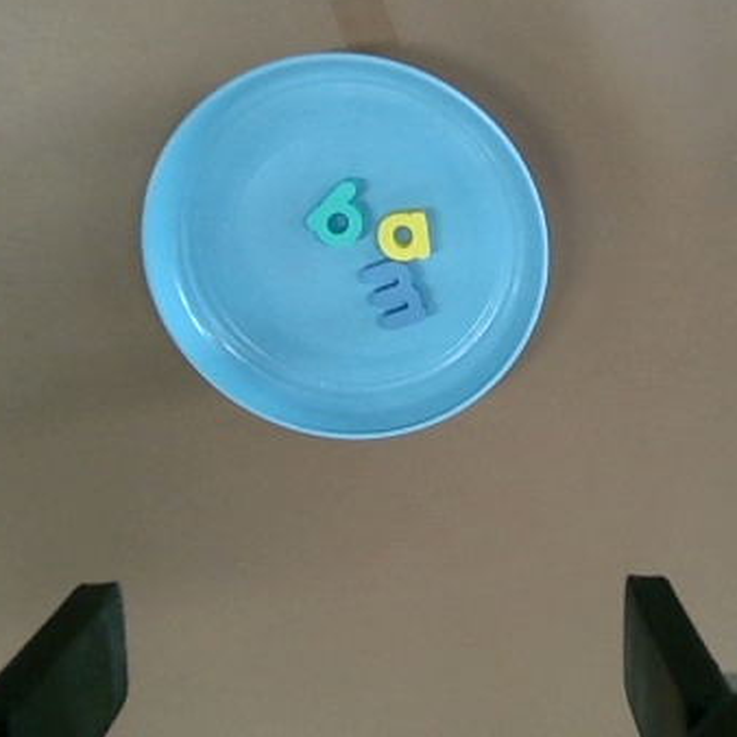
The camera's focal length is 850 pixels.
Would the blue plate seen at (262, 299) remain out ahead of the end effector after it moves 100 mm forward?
yes

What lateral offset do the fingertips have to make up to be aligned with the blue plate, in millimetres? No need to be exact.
left by 78 mm

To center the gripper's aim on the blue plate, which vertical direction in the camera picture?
up

